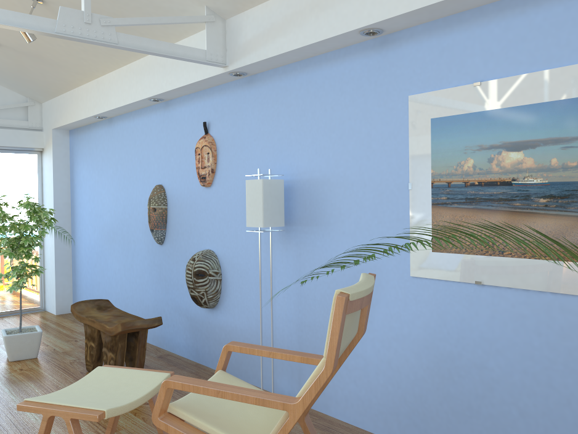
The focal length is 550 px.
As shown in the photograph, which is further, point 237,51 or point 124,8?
point 124,8

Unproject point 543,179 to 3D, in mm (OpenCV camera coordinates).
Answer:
(1081, -161, 2317)

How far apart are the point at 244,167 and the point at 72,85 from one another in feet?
9.49

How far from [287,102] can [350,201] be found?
85 centimetres

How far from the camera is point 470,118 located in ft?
8.41

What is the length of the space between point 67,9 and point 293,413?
2.46 m

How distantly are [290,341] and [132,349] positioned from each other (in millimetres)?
1276

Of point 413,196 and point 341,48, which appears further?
point 341,48

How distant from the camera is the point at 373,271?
305 cm

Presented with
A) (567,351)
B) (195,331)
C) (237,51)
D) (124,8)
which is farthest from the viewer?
(195,331)

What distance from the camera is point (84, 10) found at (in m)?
3.07

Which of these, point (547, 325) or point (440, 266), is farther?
point (440, 266)

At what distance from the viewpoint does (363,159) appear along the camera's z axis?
3082mm

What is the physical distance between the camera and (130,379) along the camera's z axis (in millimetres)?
2813

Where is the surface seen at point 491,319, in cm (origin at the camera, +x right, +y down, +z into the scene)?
(93, 47, 253)

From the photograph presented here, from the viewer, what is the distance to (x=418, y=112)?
2.78 metres

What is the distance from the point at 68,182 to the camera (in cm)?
656

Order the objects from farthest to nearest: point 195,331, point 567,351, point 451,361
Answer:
point 195,331, point 451,361, point 567,351

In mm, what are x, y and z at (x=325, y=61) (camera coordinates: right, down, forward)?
(218, -935, 3287)

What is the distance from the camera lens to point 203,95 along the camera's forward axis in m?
4.31

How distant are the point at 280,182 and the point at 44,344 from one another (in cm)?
312

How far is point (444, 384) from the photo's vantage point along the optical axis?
8.94 feet

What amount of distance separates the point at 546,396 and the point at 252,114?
98.8 inches
